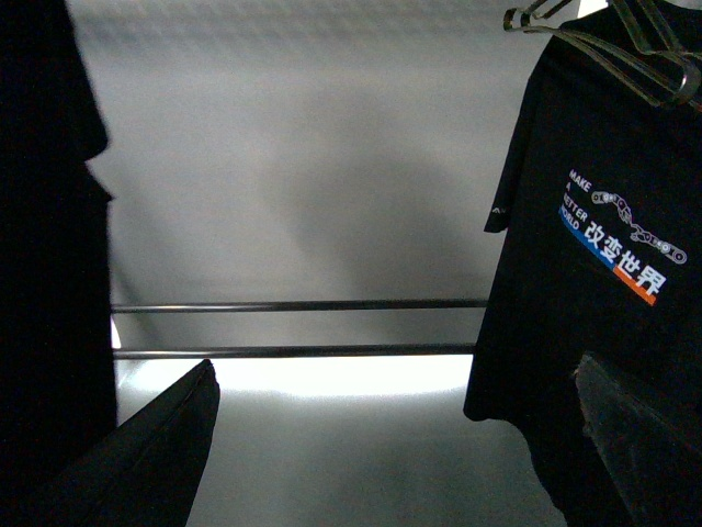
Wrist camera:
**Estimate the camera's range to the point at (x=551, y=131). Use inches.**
24.7

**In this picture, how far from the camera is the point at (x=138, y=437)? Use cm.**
7.4

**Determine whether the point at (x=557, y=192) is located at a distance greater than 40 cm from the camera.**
yes

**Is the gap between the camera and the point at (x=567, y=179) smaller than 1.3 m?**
yes

